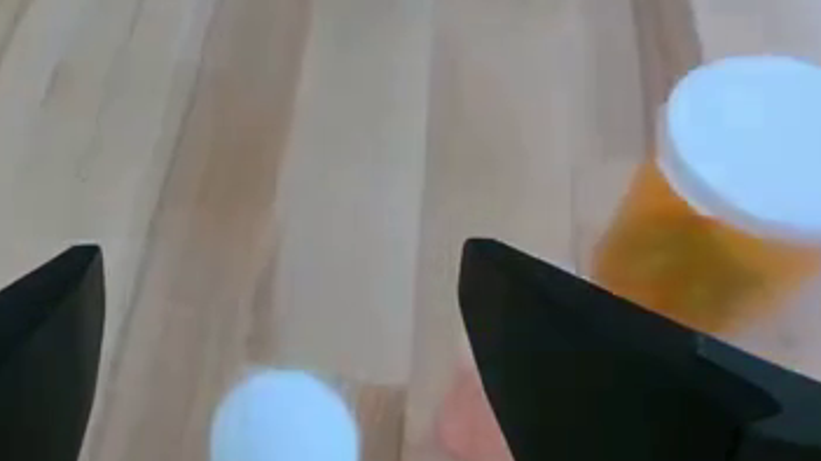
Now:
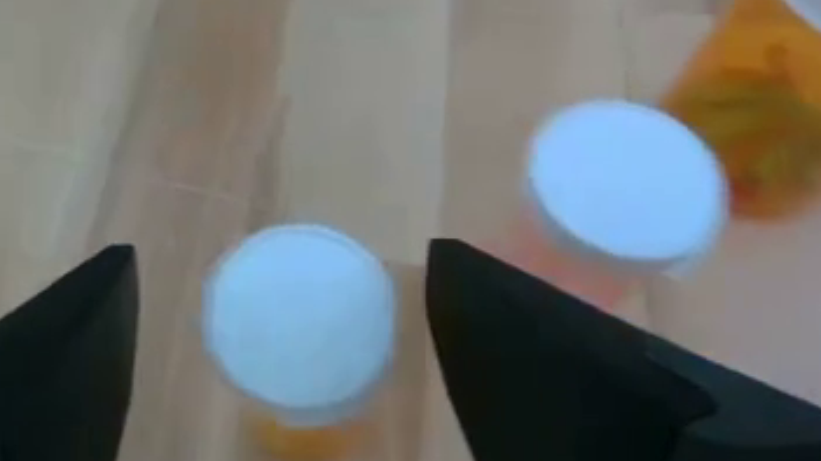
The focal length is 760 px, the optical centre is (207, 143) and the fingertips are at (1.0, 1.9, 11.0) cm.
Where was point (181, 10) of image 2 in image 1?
[192, 149]
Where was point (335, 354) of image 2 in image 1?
out of view
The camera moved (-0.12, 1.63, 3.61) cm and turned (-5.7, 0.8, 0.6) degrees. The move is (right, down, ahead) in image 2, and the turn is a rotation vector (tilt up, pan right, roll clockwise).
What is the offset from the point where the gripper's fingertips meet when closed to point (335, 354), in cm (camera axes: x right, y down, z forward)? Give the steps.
In image 1: out of view, so can't triangulate
Depth by eye ≈ 10.3 cm
Right of the camera = (x − centre x) × depth / focal length = (335 − 207) × 10.3 / 760 = 1.7 cm
Down from the camera = (y − centre y) × depth / focal length = (354 − 143) × 10.3 / 760 = 2.9 cm
Offset = (right, down, depth) − fingertips = (1.7, 2.9, 10.3) − (1.0, 1.9, 11.0) = (0.7, 1.0, -0.7) cm
Between the fingers? yes
